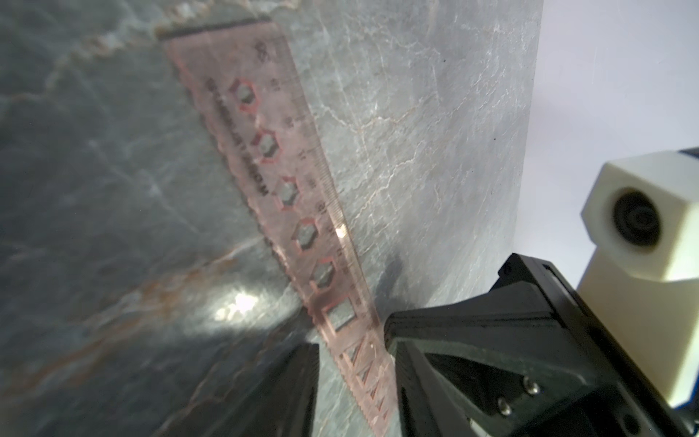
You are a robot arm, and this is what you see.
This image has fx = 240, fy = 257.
Where along the depth axis is the point at x=244, y=245, counting from the camera in centimetres? Round it.
Answer:
roughly 7cm
Which is at less depth: the point at x=269, y=358 or the point at x=542, y=267?
Answer:
the point at x=269, y=358
Is the point at x=178, y=305 more than 5cm from where the picture was taken?
Answer:
yes
